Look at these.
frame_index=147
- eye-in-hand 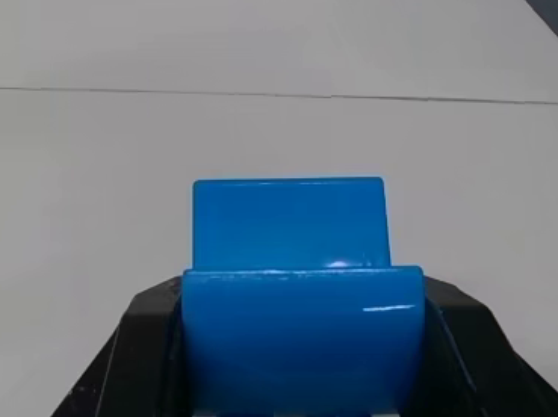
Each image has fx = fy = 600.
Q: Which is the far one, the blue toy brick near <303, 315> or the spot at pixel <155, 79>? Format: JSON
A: {"answer": "spot at pixel <155, 79>"}
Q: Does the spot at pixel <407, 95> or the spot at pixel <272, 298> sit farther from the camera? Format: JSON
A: {"answer": "spot at pixel <407, 95>"}
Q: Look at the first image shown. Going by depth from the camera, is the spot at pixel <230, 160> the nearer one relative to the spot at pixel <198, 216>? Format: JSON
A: {"answer": false}
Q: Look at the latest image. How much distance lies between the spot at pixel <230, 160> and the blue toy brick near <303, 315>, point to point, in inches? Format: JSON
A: {"answer_in": 4.8}
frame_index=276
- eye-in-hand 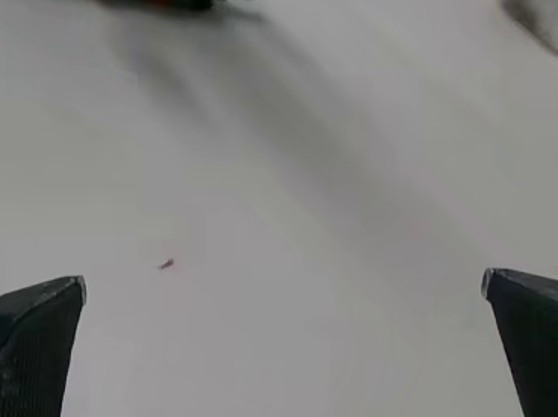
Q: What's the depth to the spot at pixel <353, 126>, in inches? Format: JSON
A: {"answer_in": 12.9}
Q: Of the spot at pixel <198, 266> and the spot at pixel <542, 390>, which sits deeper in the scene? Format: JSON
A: {"answer": "spot at pixel <198, 266>"}
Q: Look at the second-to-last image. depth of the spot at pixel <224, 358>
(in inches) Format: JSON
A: {"answer_in": 3.0}
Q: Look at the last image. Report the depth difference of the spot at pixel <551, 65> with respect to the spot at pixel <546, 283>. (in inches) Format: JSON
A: {"answer_in": 12.5}
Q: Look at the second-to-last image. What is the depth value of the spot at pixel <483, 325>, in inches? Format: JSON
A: {"answer_in": 2.9}
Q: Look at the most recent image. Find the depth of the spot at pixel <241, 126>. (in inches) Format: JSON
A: {"answer_in": 12.3}
